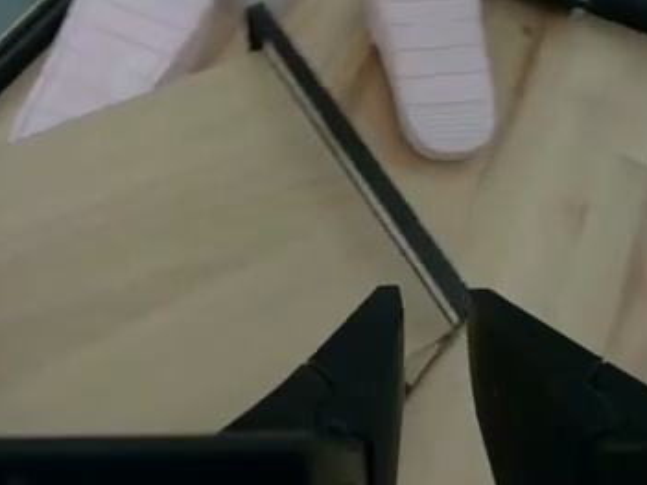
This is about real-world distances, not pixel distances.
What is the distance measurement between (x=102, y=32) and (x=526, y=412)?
468 millimetres

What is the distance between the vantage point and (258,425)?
0.204 ft

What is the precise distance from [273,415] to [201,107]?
28.6 cm

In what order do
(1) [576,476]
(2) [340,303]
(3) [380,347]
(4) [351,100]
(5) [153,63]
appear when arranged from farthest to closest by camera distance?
1. (4) [351,100]
2. (5) [153,63]
3. (2) [340,303]
4. (3) [380,347]
5. (1) [576,476]

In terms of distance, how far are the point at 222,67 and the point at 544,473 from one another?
312mm

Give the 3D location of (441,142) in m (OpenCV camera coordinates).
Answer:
(0.095, -0.080, 0.472)

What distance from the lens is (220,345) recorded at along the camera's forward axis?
0.270m

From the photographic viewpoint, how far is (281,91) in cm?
33.6

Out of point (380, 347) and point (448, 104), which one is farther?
point (448, 104)

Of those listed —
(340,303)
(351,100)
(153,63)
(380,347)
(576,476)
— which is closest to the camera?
(576,476)

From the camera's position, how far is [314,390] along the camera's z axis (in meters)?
0.068

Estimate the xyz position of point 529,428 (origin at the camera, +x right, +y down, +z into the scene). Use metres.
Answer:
(0.025, 0.023, 0.072)

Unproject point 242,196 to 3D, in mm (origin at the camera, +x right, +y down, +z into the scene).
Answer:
(-40, -23, 304)

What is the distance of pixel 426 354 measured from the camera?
278 millimetres

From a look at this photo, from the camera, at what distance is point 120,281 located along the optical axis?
0.282 metres

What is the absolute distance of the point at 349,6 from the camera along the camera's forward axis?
0.570 metres

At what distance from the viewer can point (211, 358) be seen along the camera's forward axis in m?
0.268

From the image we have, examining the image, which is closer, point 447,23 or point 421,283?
point 421,283

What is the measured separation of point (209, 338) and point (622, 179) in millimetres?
396

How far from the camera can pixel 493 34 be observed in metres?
0.565

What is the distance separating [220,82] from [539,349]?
292mm

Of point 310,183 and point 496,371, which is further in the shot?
point 310,183

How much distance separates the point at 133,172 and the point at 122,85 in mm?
171
